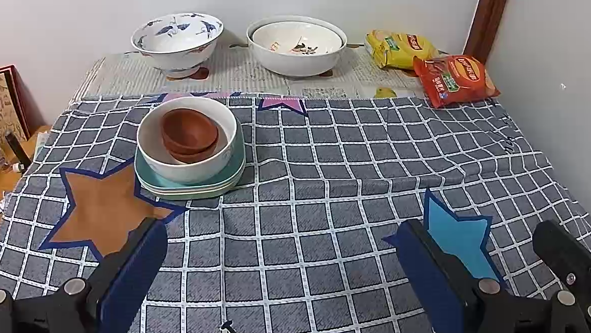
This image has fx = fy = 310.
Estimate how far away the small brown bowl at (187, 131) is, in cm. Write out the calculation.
True span: about 7.1 cm
Opposite edges: (161, 133), (217, 130)
Span in pixels = sqrt((217 - 161)^2 + (133 - 130)^2) = 56 px
Depth = focal length * true span / span in pixels = 310 * 7.1 / 56 = 39.3 cm
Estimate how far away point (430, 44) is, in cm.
65.2
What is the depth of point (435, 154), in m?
0.45
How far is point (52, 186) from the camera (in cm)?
33.5
